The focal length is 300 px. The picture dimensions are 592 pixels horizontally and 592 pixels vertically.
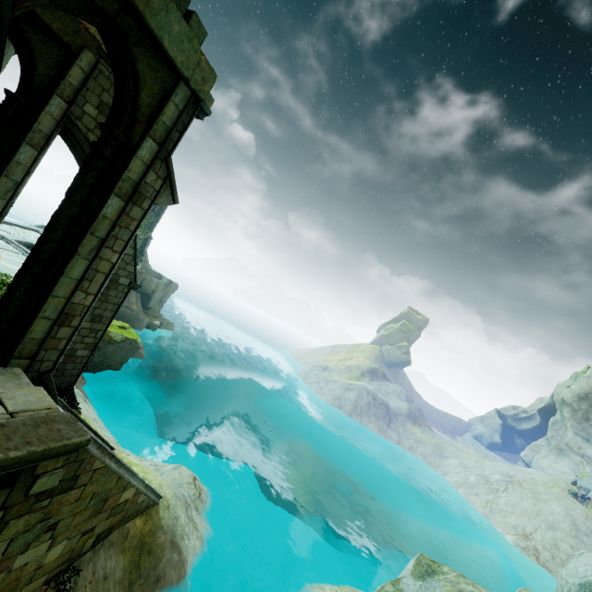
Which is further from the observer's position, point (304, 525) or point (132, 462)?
point (304, 525)

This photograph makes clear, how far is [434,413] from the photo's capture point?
67.0 meters

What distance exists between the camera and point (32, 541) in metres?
5.64

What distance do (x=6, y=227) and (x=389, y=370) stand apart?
67924 millimetres

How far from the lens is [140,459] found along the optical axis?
41.8ft

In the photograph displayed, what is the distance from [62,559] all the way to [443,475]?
43192 millimetres

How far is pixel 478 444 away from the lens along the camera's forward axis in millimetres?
59281

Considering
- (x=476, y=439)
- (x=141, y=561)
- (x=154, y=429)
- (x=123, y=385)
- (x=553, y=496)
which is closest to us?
(x=141, y=561)

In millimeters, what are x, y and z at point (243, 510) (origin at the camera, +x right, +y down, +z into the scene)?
(-2447, 10026, 13859)

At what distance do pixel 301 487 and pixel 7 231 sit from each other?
106 ft

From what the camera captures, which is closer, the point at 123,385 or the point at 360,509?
the point at 123,385

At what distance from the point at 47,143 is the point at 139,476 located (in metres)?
9.42

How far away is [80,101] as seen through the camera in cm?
838

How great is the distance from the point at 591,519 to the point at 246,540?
37859mm

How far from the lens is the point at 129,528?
8.34 metres

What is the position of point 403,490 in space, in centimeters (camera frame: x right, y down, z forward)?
(1199, 2167, 3294)

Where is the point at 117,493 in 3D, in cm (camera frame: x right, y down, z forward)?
(-444, 492, 738)

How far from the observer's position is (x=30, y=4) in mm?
4316

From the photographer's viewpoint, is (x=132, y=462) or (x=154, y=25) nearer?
(x=154, y=25)

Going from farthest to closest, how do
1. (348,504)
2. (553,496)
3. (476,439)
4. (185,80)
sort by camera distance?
(476,439)
(553,496)
(348,504)
(185,80)

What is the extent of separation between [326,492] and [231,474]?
17.5 m

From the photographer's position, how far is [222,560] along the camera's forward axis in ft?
35.7

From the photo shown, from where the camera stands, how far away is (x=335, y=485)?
98.4 ft
